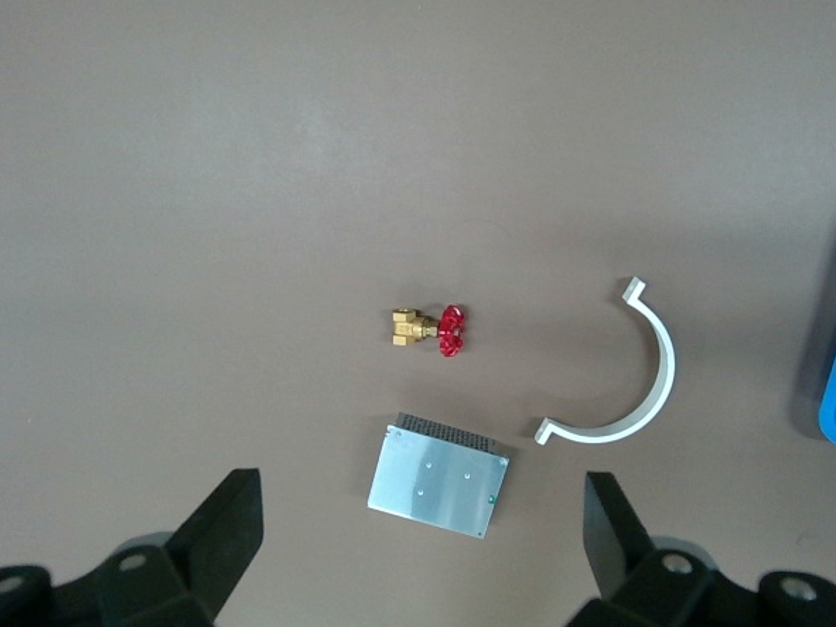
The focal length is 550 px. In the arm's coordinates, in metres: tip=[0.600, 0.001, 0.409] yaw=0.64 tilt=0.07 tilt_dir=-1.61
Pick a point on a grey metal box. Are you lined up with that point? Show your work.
Grey metal box: at (439, 476)
Spot straight below the gripper: (465, 296)
Offset right in the picture ≈ -0.030 m
Offset up in the picture ≈ -0.183 m
Picture right, in the arm's axes = (cos(yaw), sin(yaw)) = (cos(0.64), sin(0.64)) = (0.802, 0.597)
Picture up, in the arm's axes = (-sin(yaw), cos(yaw)) = (-0.597, 0.802)
Move = offset right · picture right + offset up · picture up = -0.030 · (0.802, 0.597) + (-0.183) · (-0.597, 0.802) = (0.085, -0.165) m
Goal = tip + move = (0.600, 0.001) + (0.085, -0.165) = (0.685, -0.164) m
Length of the move = √(0.085² + (-0.165)²) = 0.186 m
Lined up (within 0.02 m)? 0.186 ≥ 0.02, so no
